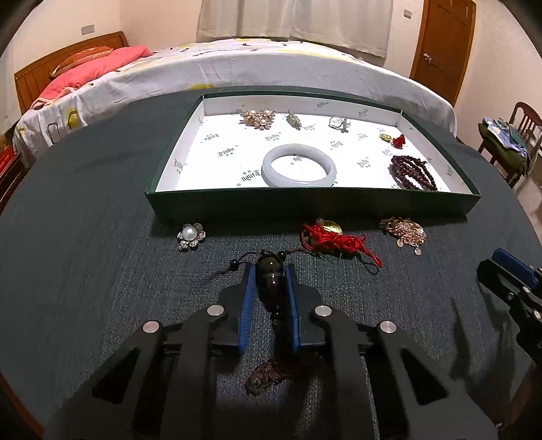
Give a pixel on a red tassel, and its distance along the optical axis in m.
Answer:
(335, 241), 0.137 m

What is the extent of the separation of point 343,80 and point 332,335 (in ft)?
1.938

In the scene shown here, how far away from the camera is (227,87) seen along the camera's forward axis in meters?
0.448

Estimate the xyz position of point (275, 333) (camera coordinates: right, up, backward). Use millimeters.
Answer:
(3, -64, -107)

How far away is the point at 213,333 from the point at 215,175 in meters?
0.148

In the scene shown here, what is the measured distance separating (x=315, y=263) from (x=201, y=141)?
188mm

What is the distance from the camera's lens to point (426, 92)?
433 mm

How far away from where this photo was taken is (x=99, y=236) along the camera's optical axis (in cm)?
13.7

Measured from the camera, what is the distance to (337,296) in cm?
12.3

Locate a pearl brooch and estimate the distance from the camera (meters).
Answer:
(191,235), 0.138 meters

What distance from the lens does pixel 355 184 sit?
0.190 m

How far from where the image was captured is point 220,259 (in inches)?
5.33

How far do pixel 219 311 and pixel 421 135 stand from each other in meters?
0.346

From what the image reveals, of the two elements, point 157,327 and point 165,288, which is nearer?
point 157,327

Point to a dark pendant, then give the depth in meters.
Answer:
(270,275), 0.116 meters

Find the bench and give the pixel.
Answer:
[82, 271]

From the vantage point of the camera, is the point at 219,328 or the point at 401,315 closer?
the point at 219,328

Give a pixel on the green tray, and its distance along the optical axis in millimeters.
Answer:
(305,203), 139 millimeters

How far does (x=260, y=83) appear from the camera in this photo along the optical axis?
18.25 inches

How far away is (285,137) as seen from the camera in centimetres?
23.7

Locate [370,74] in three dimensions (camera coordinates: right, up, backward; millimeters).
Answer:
(273, 401, -431)

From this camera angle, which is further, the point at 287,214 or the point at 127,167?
the point at 127,167
